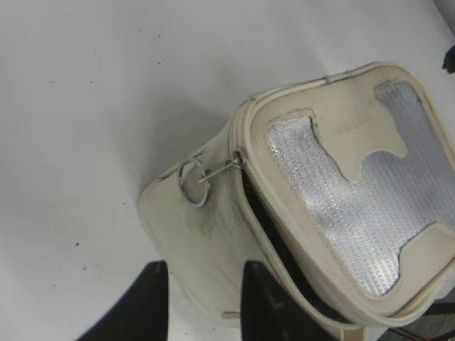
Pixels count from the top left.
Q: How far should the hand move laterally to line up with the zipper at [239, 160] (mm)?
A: right 18 millimeters
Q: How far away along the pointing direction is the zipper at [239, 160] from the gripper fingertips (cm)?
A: around 9 centimeters
